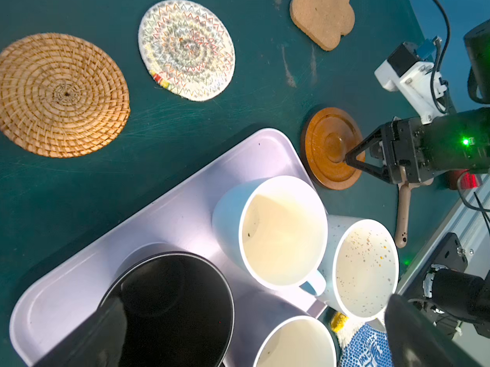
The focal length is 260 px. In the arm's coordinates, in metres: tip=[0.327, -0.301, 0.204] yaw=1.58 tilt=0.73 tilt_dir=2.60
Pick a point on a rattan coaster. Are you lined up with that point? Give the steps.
Rattan coaster: at (58, 94)
Spot straight below the gripper: (191, 255)
Error right in the image ≈ -0.101 m
Error up in the image ≈ 0.121 m
Image right, in the arm's axes = (cos(yaw), sin(yaw)) = (cos(1.58), sin(1.58)) = (-0.009, 1.000)
Image up, in the arm's axes = (-sin(yaw), cos(yaw)) = (-1.000, -0.009)
Move = error right × image right + error up × image up = -0.101 × (-0.009, 1.000) + 0.121 × (-1.000, -0.009) = (-0.120, -0.102) m
Target = tip + move = (0.327, -0.301) + (-0.120, -0.102) = (0.207, -0.403) m
Length of the move = √((-0.120)² + (-0.102)²) = 0.157 m
Lined up (within 0.02 m)? 0.157 ≥ 0.02, so no
